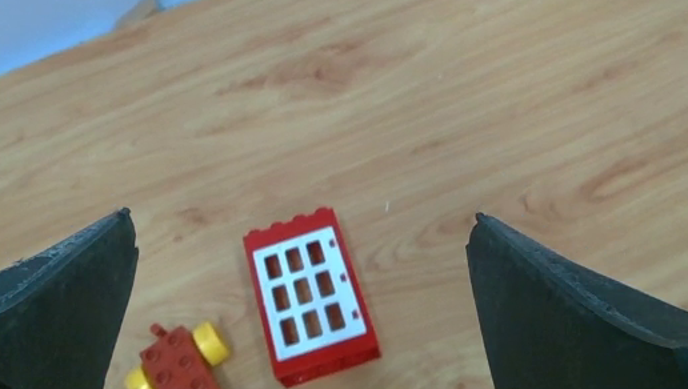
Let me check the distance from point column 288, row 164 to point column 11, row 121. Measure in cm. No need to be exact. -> 28 centimeters
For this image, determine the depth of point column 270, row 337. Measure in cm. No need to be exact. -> 35 centimeters
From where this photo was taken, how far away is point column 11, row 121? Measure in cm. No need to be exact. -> 51 centimeters
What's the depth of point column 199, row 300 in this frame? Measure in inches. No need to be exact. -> 16 inches
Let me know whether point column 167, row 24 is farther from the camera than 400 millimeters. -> yes
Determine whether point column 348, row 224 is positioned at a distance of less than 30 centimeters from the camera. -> no
